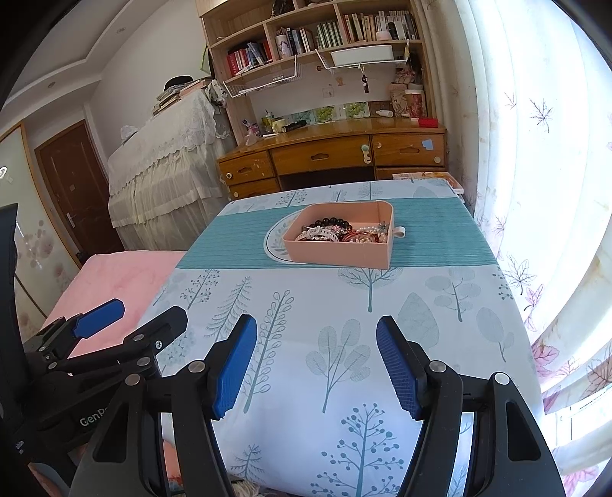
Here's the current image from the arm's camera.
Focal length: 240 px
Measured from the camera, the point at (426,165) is 91 centimeters away.
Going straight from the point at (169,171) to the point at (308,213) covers 127 centimeters.
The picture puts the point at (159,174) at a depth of 124 centimeters.
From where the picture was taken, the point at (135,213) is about 145 centimeters away.
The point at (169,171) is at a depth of 120 centimeters.
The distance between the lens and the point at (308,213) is 46 centimeters.
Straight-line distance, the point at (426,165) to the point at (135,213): 203 centimeters.
